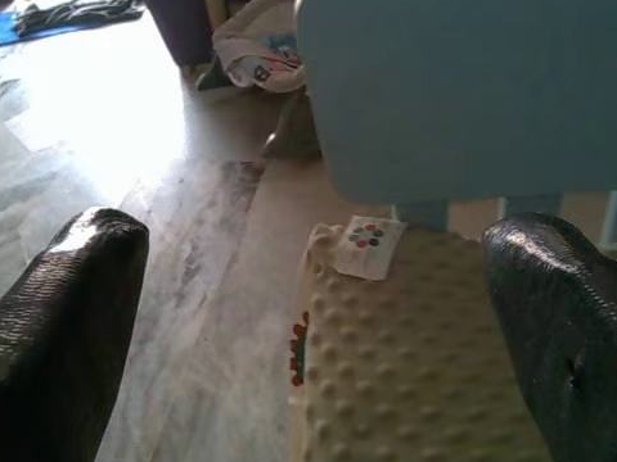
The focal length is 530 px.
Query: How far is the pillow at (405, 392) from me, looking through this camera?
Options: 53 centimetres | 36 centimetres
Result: 36 centimetres
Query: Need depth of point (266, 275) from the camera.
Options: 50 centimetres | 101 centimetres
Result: 101 centimetres
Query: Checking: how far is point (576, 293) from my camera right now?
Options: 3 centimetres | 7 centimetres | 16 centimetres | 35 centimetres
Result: 7 centimetres
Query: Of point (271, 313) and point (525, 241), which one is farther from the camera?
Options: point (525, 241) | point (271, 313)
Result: point (271, 313)
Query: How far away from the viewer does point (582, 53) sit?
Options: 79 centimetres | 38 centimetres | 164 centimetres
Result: 38 centimetres
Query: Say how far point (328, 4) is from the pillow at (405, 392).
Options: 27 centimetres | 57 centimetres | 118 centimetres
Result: 27 centimetres
